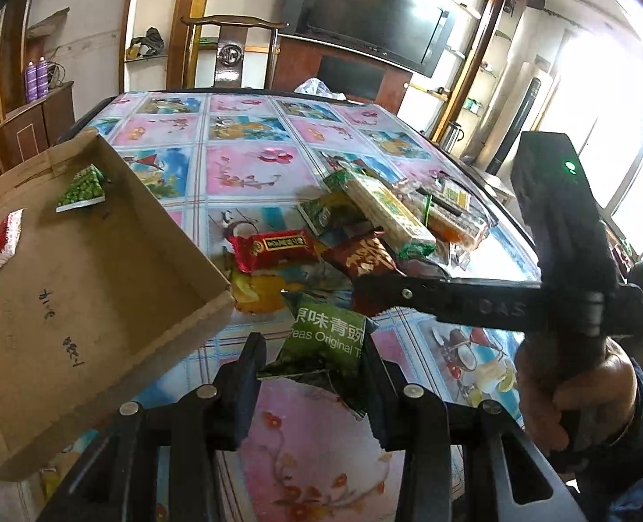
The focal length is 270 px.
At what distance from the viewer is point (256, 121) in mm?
422

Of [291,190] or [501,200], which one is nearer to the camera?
[291,190]

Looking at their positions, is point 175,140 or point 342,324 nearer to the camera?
point 342,324

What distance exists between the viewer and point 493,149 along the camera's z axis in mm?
2290

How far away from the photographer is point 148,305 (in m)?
0.147

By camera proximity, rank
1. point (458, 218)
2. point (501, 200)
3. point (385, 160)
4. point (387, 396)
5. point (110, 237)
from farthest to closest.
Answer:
point (501, 200) > point (385, 160) > point (458, 218) > point (110, 237) > point (387, 396)

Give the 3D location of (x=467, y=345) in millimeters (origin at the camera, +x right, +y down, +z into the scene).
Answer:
(130, 73, 204)

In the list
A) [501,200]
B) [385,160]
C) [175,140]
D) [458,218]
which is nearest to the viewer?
[458,218]

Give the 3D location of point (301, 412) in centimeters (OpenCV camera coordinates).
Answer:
(-1.1, 8.8, 13.8)

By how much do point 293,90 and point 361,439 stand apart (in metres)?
1.808

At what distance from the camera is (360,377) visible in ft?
0.326

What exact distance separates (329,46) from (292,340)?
1820 mm

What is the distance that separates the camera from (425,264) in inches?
8.69

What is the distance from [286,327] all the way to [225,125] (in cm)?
36.7

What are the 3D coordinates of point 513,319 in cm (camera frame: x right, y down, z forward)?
(7.7, 2.2, 8.5)

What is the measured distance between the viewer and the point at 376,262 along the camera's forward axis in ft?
0.596

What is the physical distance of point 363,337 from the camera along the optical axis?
0.110 metres

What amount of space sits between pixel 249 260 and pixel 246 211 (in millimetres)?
70

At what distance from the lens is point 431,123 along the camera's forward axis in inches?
83.63

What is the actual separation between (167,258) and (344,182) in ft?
0.567

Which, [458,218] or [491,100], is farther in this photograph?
[491,100]

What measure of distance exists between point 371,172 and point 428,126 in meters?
2.278

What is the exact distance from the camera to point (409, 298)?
14.3cm
